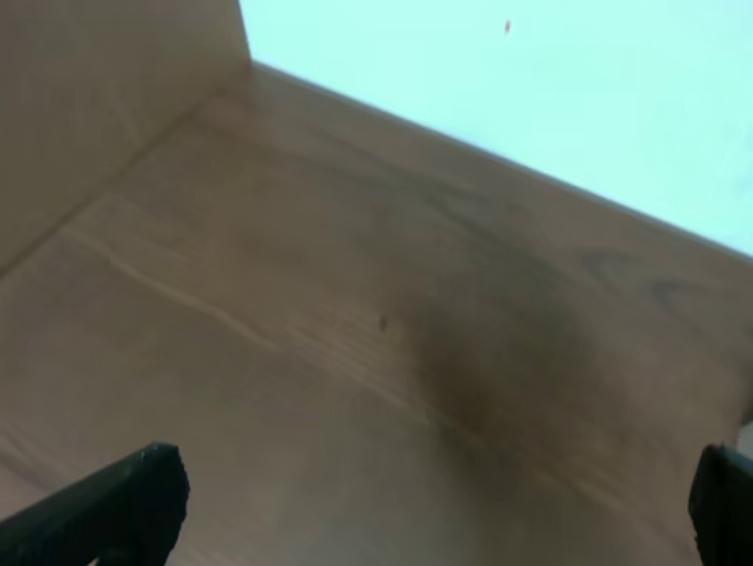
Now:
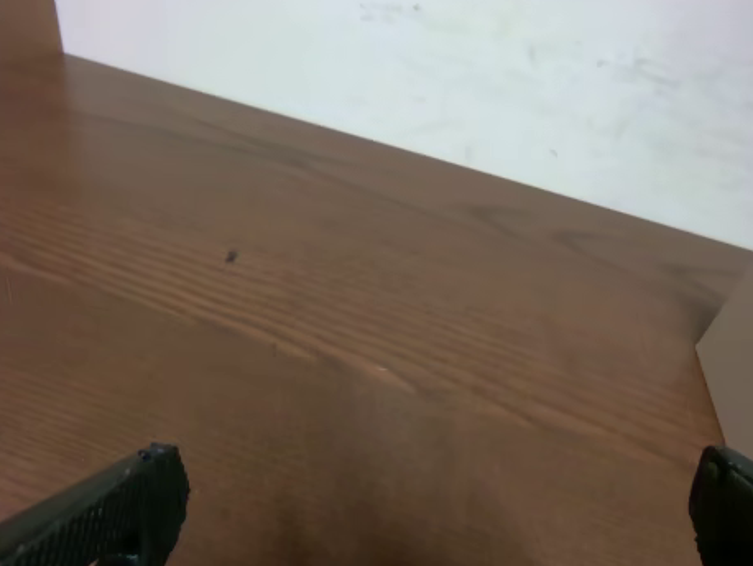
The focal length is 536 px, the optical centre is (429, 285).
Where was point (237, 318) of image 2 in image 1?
[385, 387]
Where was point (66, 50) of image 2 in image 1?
[254, 58]
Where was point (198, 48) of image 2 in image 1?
[357, 67]
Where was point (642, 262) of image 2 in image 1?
[730, 324]
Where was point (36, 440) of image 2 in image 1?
[279, 478]
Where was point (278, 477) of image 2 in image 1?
[406, 520]
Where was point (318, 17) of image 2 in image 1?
[461, 57]
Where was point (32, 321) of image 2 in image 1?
[266, 386]
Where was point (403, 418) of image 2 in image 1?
[486, 482]
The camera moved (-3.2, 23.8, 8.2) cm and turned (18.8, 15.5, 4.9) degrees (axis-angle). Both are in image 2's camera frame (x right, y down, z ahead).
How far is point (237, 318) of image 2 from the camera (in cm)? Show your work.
Match in image 1: (385, 387)
Lens distortion: small
With the camera's turn undone = (385, 387) rotated by (-18.8, -15.5, -4.9) degrees = (233, 616)
Parallax in y = 616 − 318 = 298 px
Pixels from centre = 616 − 285 = 331 px
Depth = (focal length × move down − pixels from centre × move ahead) ÷ parallax = (536 × 23.8 − 331 × 8.2) ÷ 298 = (12756.8 − 2714.2) ÷ 298 = 10042.6 ÷ 298 = 33.7 cm
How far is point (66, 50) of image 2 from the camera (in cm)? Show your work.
Match in image 1: (254, 58)
Lens distortion: small
With the camera's turn undone = (254, 58) rotated by (-18.8, -15.5, -4.9) degrees = (82, 253)
Parallax in y = 253 − 50 = 203 px
Pixels from centre = 253 − 285 = -32 px
Depth = (focal length × move down − pixels from centre × move ahead) ÷ parallax = (536 × 23.8 − (-32) × 8.2) ÷ 203 = (12756.8 − (-262.4)) ÷ 203 = 13019.2 ÷ 203 = 64.1 cm
